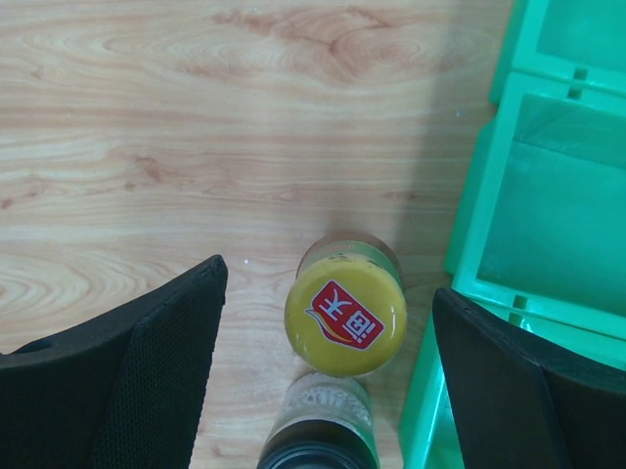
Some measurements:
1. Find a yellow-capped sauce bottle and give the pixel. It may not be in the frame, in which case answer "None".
(346, 315)
